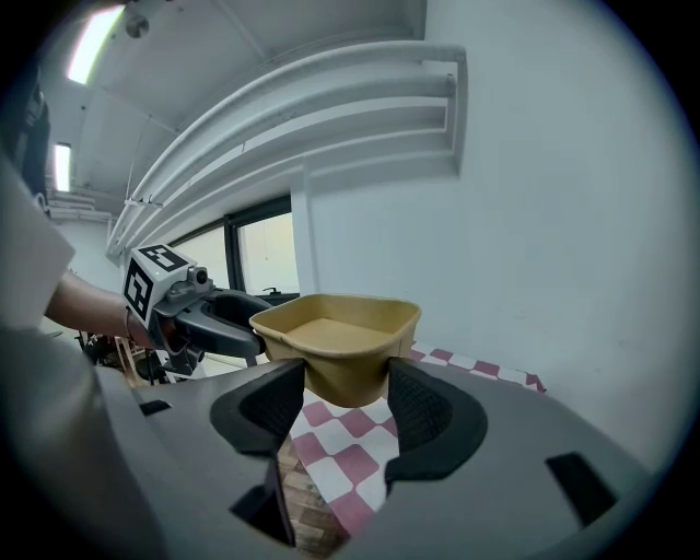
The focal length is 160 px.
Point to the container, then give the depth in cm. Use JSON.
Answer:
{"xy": [335, 335], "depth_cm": 15.3}

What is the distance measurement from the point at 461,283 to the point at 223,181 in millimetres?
1968

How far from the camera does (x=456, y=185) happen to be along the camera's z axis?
2.681 feet

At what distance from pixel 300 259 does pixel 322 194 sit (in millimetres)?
443

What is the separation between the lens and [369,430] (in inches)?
12.11

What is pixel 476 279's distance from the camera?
80.1 centimetres

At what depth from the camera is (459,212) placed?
2.729 feet

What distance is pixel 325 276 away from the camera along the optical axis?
103.0 centimetres

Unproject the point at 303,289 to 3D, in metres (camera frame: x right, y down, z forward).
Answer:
(-0.289, 0.080, 1.022)

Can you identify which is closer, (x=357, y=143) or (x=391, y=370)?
(x=391, y=370)

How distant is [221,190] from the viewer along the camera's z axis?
109.7 centimetres

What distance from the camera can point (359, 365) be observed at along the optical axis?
8.7 centimetres

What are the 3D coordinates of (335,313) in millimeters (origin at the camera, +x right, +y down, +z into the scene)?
(-16, 41, 181)

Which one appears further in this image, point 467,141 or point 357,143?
point 357,143

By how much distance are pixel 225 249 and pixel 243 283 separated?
1.274 ft

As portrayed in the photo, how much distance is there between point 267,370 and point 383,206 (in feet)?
3.28

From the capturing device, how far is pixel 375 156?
35.33 inches
